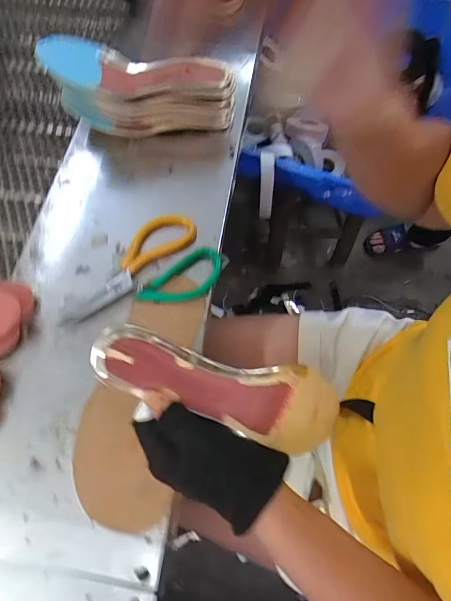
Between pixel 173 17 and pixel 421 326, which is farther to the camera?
pixel 173 17

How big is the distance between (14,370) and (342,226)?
91.7 cm

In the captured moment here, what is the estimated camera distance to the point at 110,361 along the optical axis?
0.282 m

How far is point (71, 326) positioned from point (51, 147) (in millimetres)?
311

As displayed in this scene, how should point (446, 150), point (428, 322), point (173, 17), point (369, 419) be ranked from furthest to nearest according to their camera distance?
point (173, 17) > point (428, 322) > point (369, 419) > point (446, 150)

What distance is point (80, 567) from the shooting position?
0.329m

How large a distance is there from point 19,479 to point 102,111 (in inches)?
17.25

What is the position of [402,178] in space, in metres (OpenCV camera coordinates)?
(0.157, -0.108, 0.330)

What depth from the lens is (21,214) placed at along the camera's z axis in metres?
0.499

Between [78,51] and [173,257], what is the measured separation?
27.8 centimetres

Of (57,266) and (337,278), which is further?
(337,278)

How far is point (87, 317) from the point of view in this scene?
0.408 metres

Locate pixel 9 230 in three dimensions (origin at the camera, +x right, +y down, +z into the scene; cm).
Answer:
(-28.7, -9.2, 49.3)

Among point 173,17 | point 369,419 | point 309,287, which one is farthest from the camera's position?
point 309,287

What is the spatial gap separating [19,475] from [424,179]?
18.27 inches

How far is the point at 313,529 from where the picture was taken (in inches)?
10.81

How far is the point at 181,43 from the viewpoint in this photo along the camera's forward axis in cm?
69.2

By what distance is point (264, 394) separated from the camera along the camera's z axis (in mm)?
302

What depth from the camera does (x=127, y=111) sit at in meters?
0.491

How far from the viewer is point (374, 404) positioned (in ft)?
1.304

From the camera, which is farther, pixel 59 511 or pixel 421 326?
pixel 421 326

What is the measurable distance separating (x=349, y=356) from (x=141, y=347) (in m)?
0.301

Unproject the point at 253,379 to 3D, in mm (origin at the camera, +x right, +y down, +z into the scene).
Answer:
(23, 64, 300)
